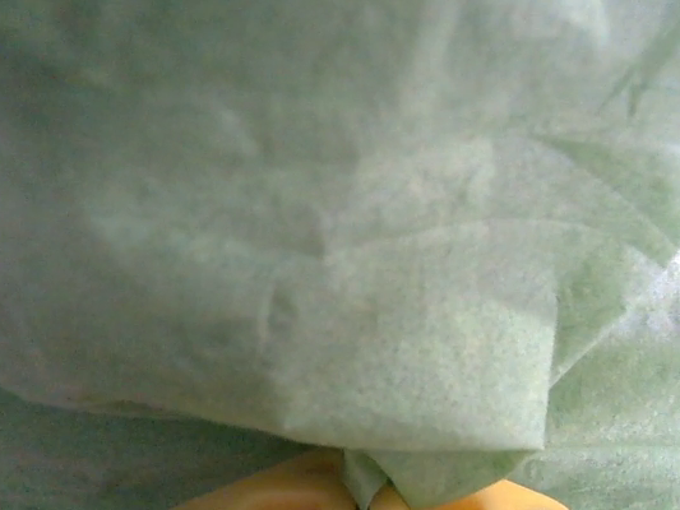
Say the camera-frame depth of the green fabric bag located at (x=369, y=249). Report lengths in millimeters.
64 millimeters
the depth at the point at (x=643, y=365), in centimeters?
9.6 centimeters
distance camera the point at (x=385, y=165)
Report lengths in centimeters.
6.7 centimeters
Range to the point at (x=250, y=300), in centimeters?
6.3 centimeters
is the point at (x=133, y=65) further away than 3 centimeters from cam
Yes
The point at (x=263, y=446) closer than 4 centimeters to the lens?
No
